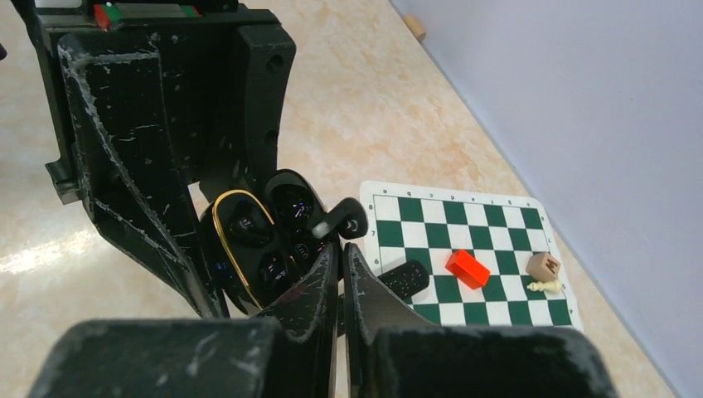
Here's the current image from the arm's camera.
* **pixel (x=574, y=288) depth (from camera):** 0.55 m.
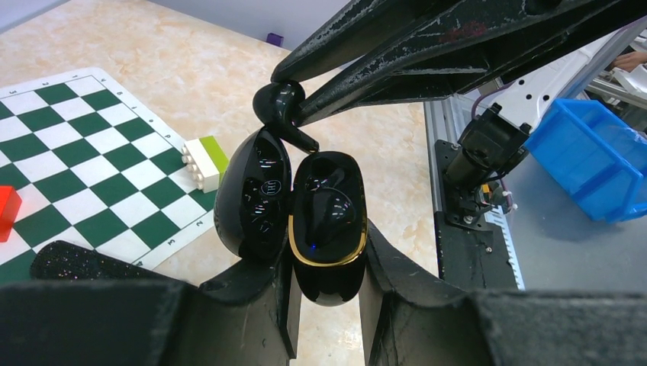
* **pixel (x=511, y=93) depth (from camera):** 0.44 m.
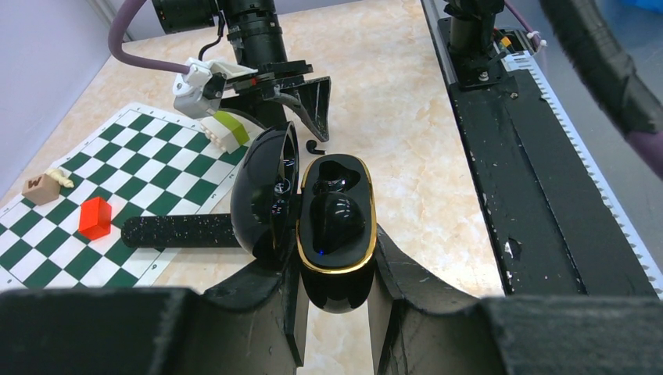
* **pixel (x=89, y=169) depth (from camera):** 0.53 m.
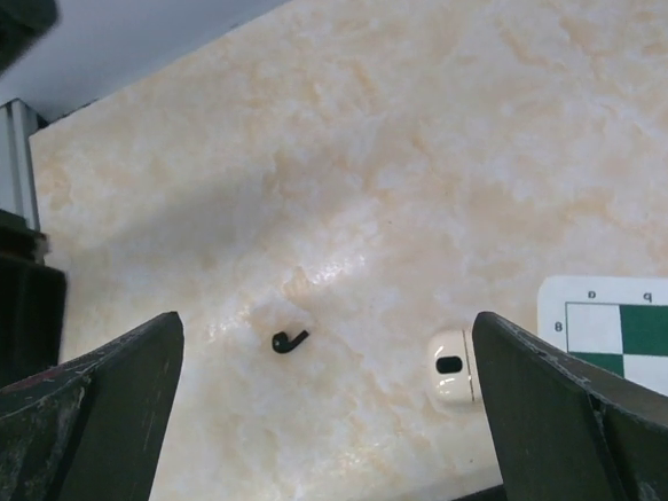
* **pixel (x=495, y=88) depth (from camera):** 0.45 m.
